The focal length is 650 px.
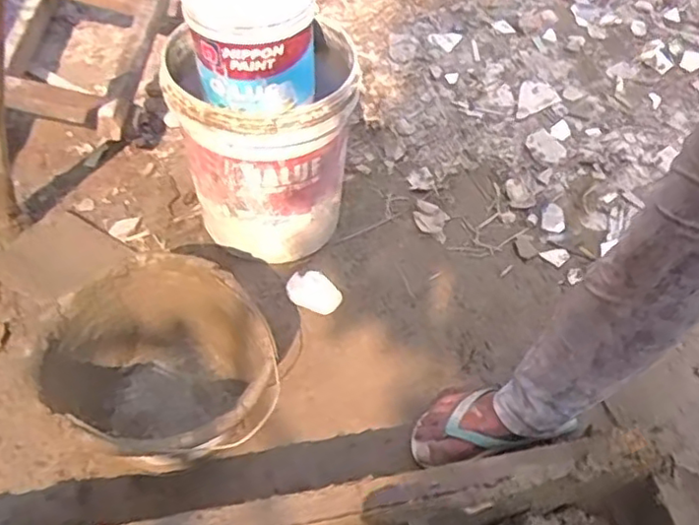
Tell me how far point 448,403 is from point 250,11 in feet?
2.107

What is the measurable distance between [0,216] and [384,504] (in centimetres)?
81.6

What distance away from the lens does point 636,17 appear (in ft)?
5.926

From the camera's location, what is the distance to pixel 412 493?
0.825 m

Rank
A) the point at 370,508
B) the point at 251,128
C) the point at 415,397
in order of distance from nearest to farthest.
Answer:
the point at 370,508 < the point at 251,128 < the point at 415,397

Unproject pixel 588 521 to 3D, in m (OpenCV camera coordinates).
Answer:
(0.329, 0.356, 0.888)

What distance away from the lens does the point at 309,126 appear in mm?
978

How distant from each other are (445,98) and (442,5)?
425mm

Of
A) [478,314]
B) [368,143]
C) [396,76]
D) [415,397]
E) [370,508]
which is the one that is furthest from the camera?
[396,76]

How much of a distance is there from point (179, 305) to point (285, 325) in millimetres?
201

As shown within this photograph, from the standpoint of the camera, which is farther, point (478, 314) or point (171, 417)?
point (478, 314)

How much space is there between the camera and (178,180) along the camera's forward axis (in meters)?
1.335

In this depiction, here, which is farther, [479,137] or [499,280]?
[479,137]

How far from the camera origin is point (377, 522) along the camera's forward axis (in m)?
0.814

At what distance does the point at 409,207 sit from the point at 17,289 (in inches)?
28.60

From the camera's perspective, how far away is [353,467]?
100.0cm

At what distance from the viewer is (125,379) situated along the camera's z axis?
1032 mm

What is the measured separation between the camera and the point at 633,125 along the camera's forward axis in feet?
4.935

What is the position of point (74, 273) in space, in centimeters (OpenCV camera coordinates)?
(-48.7, 1.8, 118.9)

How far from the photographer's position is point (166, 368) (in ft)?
3.510

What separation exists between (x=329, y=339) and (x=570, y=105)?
87.7 centimetres

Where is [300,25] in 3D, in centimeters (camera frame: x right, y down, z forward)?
(-6.6, -32.4, 88.3)
